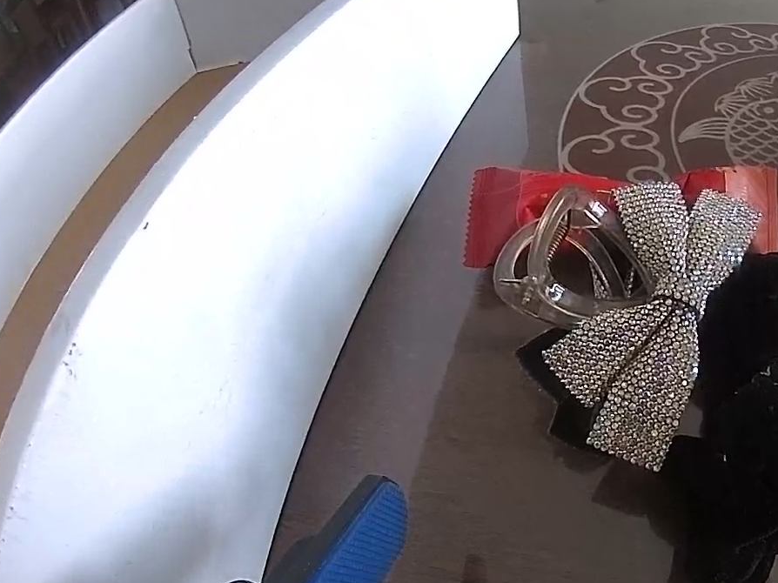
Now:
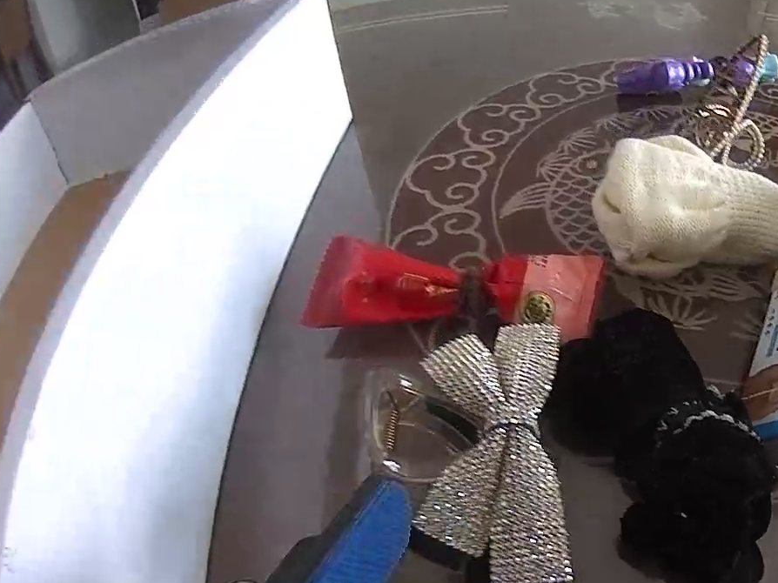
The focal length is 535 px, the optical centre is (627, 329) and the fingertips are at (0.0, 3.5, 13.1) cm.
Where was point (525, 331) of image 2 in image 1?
[726, 205]
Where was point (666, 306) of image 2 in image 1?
out of view
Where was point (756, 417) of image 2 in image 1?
out of view
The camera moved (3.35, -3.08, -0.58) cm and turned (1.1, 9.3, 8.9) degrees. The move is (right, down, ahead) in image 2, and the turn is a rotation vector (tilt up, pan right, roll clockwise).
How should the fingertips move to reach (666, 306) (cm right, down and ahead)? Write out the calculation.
Same point in image 1: out of view, so can't triangulate
Depth ≈ 22.9 cm
Right of the camera = (x - centre x) × depth / focal length = (666 - 627) × 22.9 / 535 = 1.7 cm
Down from the camera = (y - centre y) × depth / focal length = (306 - 329) × 22.9 / 535 = -1.0 cm
Offset = (right, down, depth) - fingertips = (1.7, -1.0, 22.9) - (0.0, 3.5, 13.1) = (1.7, -4.5, 9.8) cm
Between the fingers? no
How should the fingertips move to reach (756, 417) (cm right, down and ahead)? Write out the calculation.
Same point in image 1: out of view, so can't triangulate
Depth ≈ 17.5 cm
Right of the camera ≈ 4.4 cm
Down from the camera ≈ 3.0 cm
Offset = (right, down, depth) - fingertips = (4.4, 3.0, 17.5) - (0.0, 3.5, 13.1) = (4.4, -0.5, 4.4) cm
Between the fingers? no
